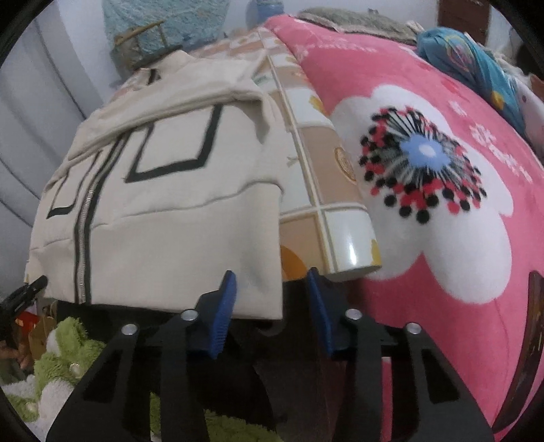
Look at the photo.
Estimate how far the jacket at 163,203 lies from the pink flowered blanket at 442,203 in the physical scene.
Approx. 23.6 cm
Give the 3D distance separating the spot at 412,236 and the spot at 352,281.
Approx. 6.1 cm
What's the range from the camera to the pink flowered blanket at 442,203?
Approx. 11.5 cm
